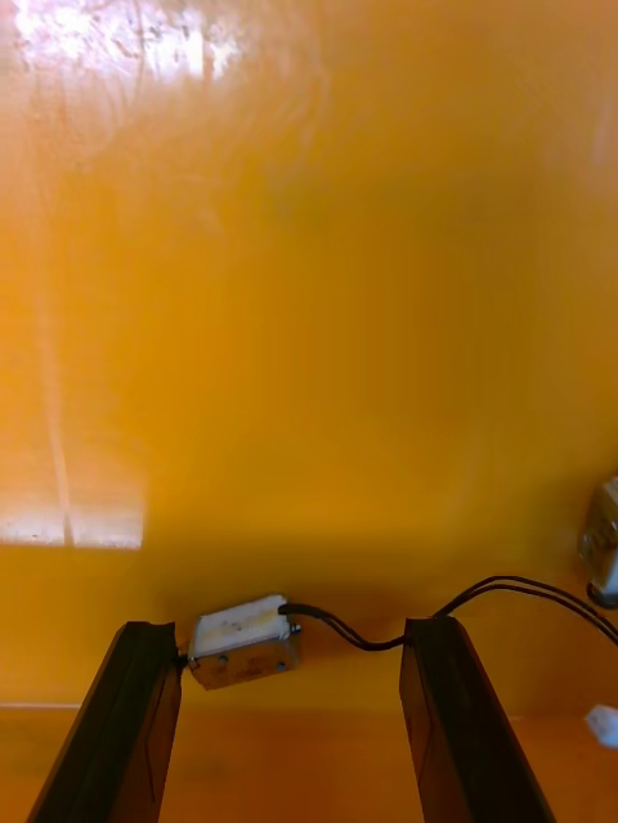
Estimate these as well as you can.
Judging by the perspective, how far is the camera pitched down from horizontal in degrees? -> Approx. 62 deg
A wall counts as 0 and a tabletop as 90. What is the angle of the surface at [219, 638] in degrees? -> Approx. 14 deg
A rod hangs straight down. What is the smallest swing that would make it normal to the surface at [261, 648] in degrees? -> Approx. 5 deg
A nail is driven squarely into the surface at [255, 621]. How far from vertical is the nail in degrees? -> Approx. 73 deg
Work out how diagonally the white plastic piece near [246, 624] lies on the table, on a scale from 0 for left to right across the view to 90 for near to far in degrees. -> Approx. 16 deg
